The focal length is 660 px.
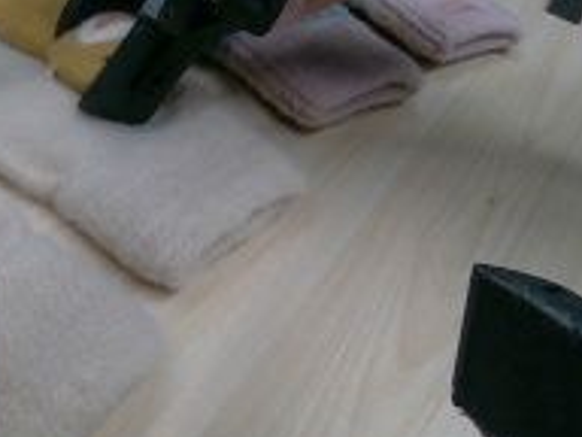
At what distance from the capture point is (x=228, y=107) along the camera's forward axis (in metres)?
0.261

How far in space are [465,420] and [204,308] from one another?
83 mm

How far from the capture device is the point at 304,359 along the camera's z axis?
19.7 centimetres

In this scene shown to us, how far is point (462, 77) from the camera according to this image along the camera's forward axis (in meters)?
0.354

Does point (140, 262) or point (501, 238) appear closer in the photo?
point (140, 262)

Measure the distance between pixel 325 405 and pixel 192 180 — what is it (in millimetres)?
81

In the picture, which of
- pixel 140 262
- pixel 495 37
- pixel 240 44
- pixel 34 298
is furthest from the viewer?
pixel 495 37

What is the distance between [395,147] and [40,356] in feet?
0.617

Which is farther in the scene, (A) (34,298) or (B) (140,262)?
(B) (140,262)

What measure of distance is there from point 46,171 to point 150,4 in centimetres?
8.8

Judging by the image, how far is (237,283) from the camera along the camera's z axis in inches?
8.23

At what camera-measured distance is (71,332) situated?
15.2 cm

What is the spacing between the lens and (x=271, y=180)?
0.238 m

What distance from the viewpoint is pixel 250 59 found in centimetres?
27.4

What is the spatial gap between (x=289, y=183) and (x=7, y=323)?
0.403 feet

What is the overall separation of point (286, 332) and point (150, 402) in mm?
50

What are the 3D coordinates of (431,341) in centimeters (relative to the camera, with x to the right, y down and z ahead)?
(4.4, 4.0, 22.0)

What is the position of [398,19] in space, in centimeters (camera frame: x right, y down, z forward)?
(5.1, -9.8, 34.7)

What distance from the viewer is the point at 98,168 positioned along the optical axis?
8.00 inches

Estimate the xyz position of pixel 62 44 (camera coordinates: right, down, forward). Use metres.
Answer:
(-0.084, -0.064, 0.235)

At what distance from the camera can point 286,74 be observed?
0.886 feet

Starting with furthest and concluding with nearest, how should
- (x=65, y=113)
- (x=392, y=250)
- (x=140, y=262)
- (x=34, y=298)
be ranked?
(x=392, y=250)
(x=65, y=113)
(x=140, y=262)
(x=34, y=298)

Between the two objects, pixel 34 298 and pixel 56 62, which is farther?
pixel 56 62
